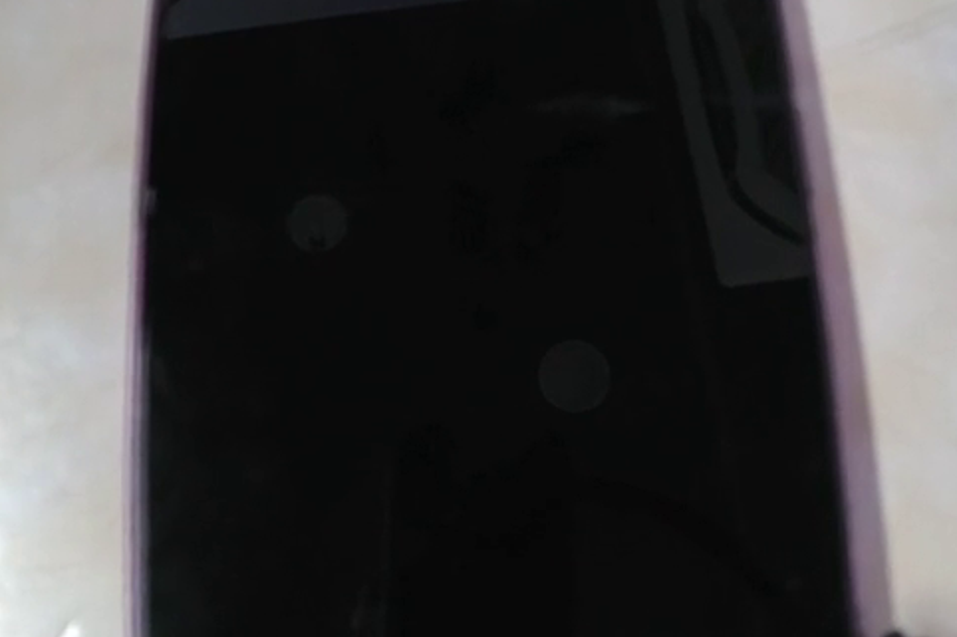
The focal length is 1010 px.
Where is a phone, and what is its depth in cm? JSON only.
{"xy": [487, 383], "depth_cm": 9.9}
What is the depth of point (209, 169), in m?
0.11
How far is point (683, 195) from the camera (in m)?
0.11
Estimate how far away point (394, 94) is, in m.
0.11
